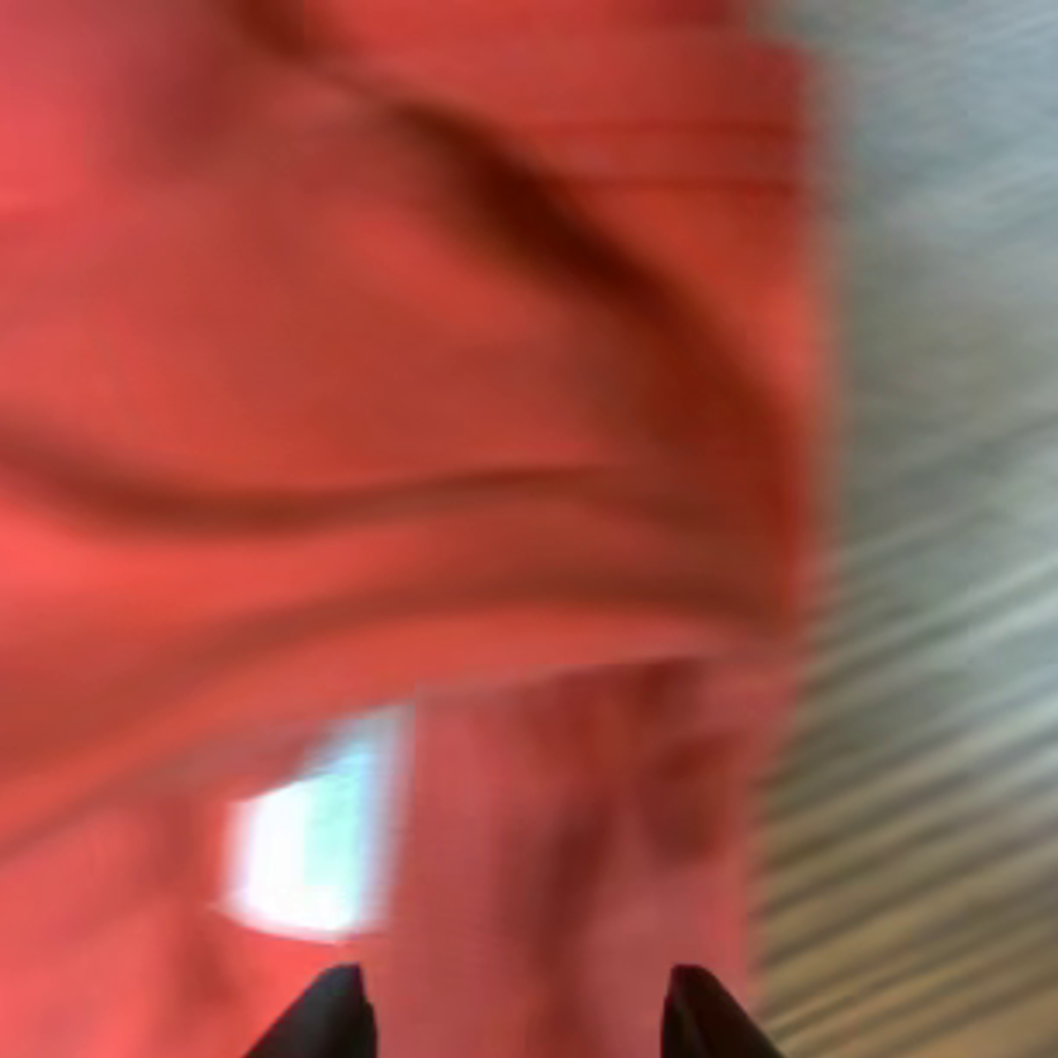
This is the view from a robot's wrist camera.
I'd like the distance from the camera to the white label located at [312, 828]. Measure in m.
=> Approx. 0.172 metres
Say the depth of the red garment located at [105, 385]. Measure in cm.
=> Approx. 15.7 centimetres
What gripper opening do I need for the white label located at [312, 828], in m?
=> Approx. 0.023 metres
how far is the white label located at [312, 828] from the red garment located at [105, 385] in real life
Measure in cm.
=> Approx. 7.1 centimetres
